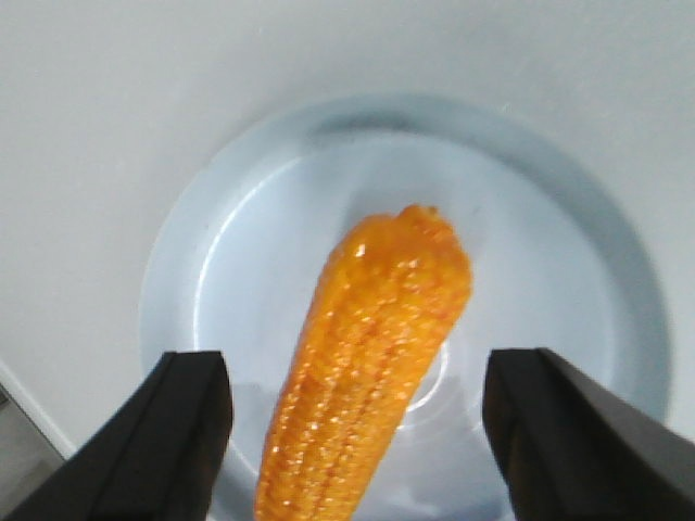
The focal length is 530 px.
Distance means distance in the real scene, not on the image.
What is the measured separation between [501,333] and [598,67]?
0.092 m

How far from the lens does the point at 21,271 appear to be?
0.765 feet

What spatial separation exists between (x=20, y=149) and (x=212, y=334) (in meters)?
0.110

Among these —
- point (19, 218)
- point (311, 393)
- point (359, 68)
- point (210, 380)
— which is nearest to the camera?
point (210, 380)

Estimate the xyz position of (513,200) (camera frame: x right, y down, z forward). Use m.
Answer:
(0.057, -0.016, 0.180)

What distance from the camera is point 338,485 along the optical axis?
6.70 inches

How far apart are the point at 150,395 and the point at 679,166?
0.164 m

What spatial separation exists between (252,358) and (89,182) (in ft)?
0.317

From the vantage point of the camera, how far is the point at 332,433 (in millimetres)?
163

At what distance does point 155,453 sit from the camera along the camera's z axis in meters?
0.080

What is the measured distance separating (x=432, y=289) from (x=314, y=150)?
73 mm

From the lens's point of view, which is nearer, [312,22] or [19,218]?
[312,22]

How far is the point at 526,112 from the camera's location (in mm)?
174

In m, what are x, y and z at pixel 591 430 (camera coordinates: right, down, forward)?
(0.038, 0.028, 0.083)

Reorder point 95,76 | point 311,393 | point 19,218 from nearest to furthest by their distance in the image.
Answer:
point 311,393, point 95,76, point 19,218

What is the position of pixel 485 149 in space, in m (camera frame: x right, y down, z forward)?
(0.047, -0.033, 0.179)

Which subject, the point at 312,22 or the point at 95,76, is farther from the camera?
the point at 95,76

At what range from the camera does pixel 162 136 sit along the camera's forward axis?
20.6 cm

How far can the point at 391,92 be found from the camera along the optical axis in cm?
18.2

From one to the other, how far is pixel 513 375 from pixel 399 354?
2.18 inches

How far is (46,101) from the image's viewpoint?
0.702ft

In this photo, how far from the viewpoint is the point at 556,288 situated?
183 mm

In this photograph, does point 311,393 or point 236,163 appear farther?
point 236,163
